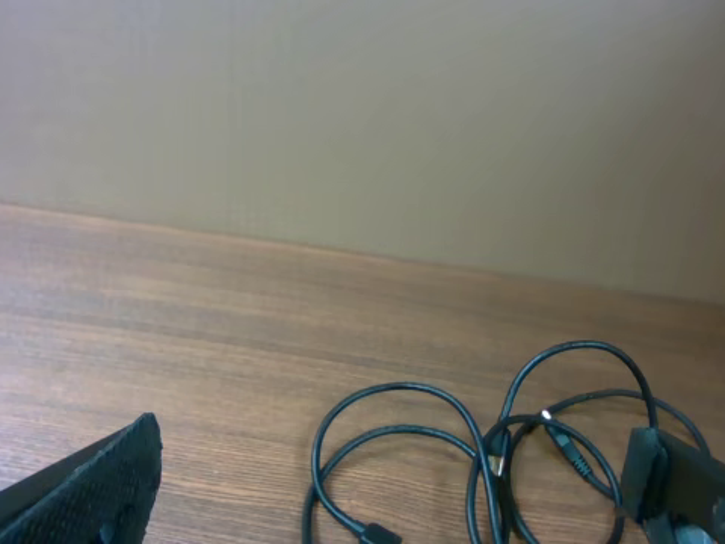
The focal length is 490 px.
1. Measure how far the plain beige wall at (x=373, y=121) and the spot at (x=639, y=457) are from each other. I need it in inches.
20.6 in
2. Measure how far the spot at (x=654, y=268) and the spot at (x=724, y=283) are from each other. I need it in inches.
3.8 in
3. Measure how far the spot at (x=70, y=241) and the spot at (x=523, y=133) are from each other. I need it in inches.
21.1 in
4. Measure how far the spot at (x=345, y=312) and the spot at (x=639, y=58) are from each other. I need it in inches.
16.3 in
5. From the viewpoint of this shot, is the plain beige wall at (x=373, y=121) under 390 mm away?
No
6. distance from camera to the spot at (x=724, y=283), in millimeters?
596 mm
